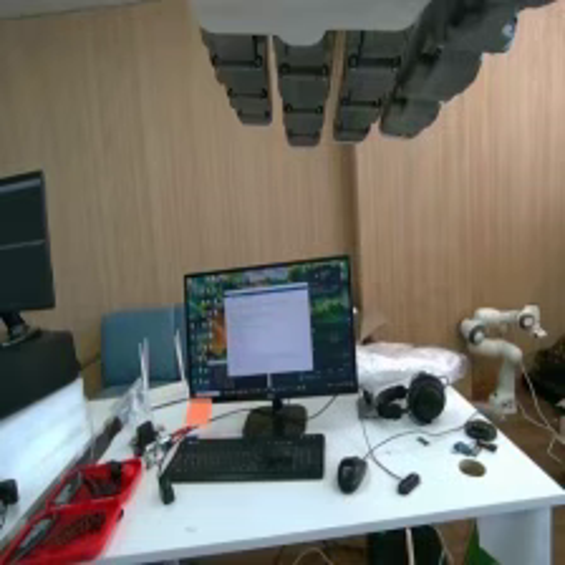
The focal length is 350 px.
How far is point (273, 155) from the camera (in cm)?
281.3
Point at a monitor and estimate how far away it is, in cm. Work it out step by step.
Pixel: (276, 334)
Edges: (190, 353), (354, 342)
Size in pixels = √((354 − 190)² + (353 − 342)²) = 164 px
True size ≈ 53.1 cm
Distance from the camera = focal length × true size ÷ size in pixels = 350 × 53.1 ÷ 164 = 113.3 cm
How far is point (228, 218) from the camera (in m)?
2.850
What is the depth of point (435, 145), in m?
2.605
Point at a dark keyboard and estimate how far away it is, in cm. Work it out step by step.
Pixel: (240, 460)
Edges: (169, 463), (323, 456)
Size in pixels = √((323 − 169)² + (463 − 456)²) = 154 px
True size ≈ 44.0 cm
Distance from the camera = focal length × true size ÷ size in pixels = 350 × 44.0 ÷ 154 = 100.0 cm
